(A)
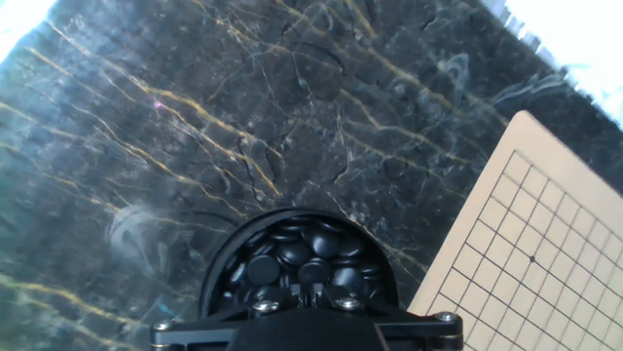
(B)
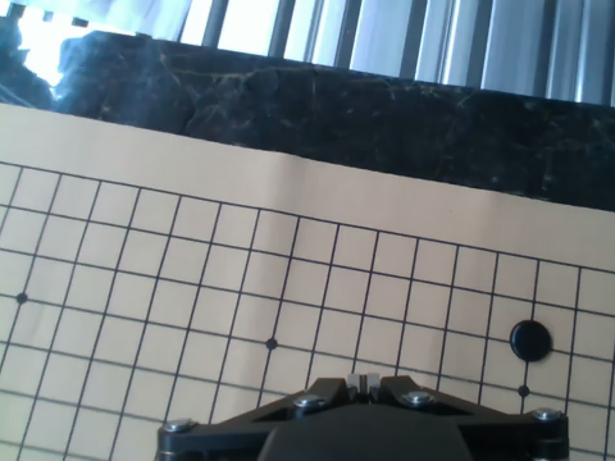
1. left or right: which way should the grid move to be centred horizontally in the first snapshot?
left
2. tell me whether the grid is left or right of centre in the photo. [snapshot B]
left
